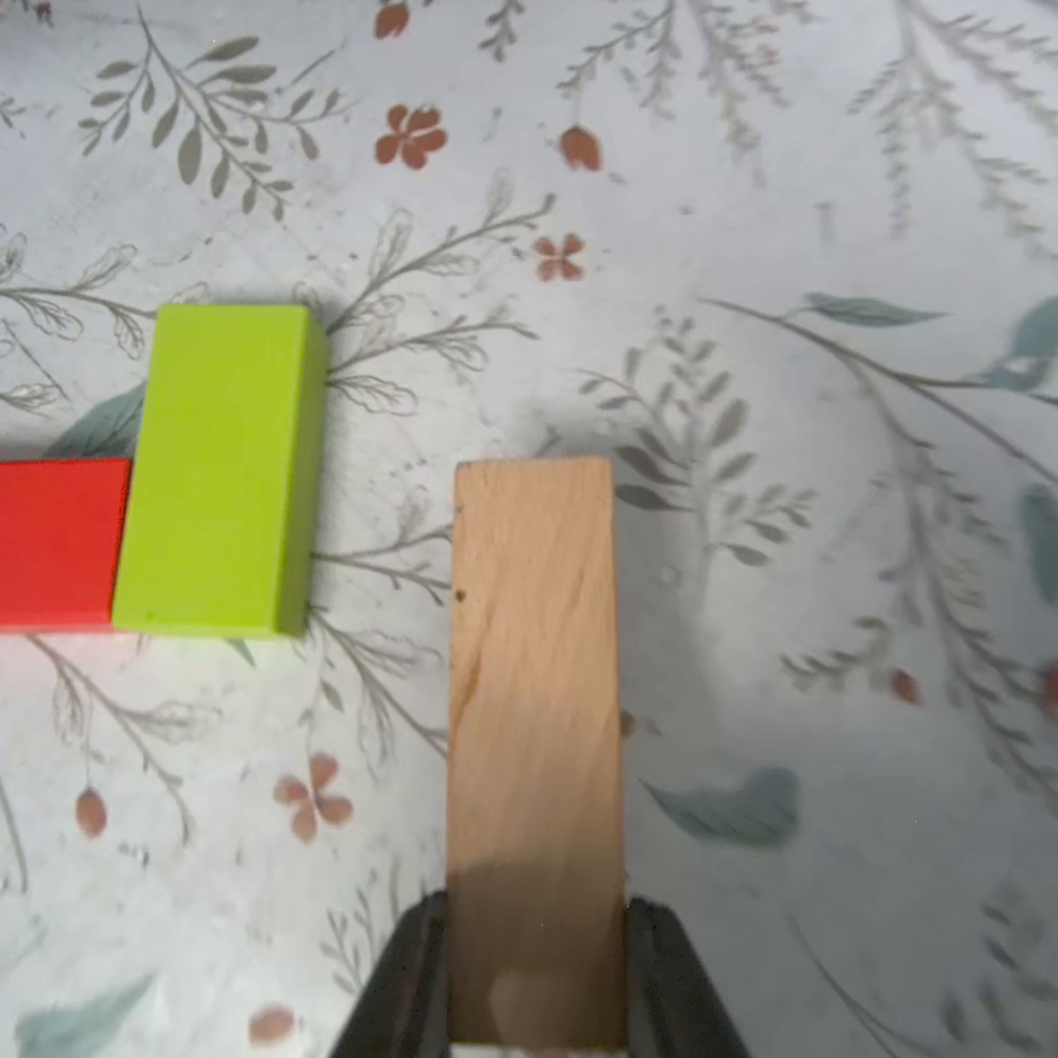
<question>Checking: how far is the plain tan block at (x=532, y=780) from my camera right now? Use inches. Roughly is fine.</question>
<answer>4 in</answer>
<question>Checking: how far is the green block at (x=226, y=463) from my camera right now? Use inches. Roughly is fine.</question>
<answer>5 in</answer>
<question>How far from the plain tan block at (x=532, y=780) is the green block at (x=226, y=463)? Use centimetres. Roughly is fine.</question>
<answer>8 cm</answer>
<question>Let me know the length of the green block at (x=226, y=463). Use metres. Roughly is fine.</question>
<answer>0.06 m</answer>
